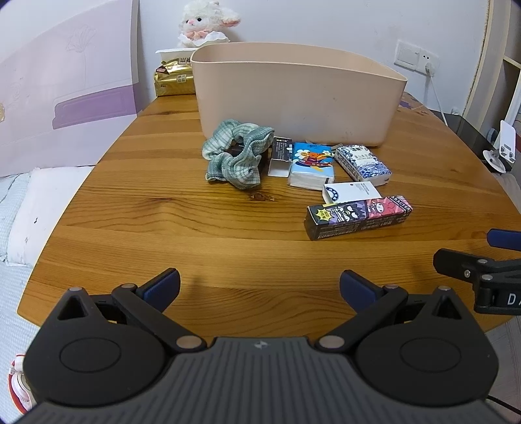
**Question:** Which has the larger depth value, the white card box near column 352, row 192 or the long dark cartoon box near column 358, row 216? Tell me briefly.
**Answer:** The white card box.

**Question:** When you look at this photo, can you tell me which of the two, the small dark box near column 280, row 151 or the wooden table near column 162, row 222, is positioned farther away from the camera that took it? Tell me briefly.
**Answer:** The small dark box is the more distant one.

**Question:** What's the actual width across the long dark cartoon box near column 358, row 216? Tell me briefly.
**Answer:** Maybe 2.9 cm.

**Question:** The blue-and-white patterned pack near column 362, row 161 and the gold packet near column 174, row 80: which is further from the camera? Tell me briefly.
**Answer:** It's the gold packet.

